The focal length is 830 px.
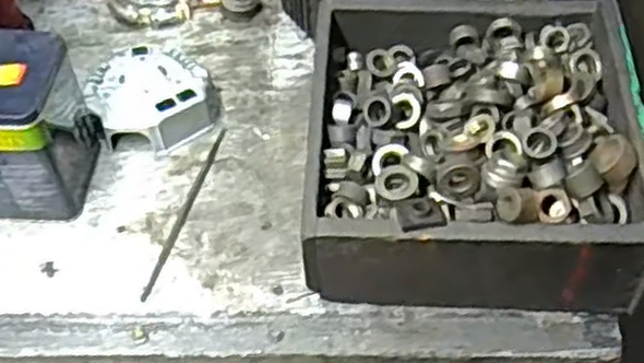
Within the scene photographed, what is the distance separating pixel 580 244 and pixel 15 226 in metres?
0.444

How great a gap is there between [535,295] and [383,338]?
0.118 m

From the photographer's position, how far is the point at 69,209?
2.217ft

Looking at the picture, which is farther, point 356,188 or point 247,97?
point 247,97

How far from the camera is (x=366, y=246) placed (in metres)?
0.564

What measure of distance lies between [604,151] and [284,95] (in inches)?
12.23

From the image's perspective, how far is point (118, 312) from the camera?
0.634 metres

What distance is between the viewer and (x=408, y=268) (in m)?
0.579

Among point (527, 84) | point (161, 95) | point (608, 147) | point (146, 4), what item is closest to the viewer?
point (608, 147)

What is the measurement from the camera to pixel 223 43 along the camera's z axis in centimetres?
81.2

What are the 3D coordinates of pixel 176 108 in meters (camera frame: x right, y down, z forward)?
(-0.125, -0.062, 0.715)

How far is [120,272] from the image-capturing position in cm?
65.3

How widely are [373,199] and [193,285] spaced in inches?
6.31

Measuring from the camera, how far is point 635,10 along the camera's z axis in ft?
7.811

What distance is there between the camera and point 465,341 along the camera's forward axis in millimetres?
615

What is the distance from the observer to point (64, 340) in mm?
625

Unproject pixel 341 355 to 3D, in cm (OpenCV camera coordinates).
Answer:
(1.4, 13.0, 61.6)

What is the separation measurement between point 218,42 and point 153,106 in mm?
127

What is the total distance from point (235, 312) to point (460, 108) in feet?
0.755

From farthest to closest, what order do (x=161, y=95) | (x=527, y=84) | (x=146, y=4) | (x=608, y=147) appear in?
1. (x=146, y=4)
2. (x=161, y=95)
3. (x=527, y=84)
4. (x=608, y=147)

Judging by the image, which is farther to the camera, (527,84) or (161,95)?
(161,95)

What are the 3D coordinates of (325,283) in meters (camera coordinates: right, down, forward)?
(0.003, 0.075, 0.611)

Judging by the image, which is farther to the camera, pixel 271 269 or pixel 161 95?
pixel 161 95
